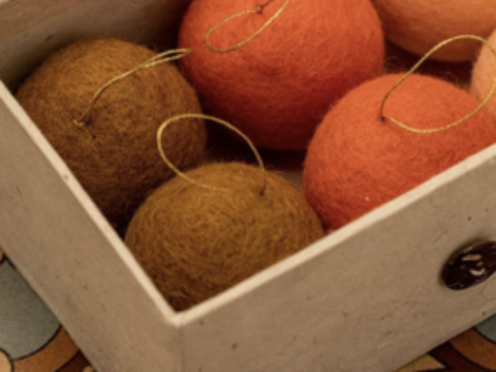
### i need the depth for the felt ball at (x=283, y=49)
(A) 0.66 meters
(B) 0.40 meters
(A)

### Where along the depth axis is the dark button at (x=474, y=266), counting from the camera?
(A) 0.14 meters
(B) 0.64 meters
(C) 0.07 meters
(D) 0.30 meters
(B)

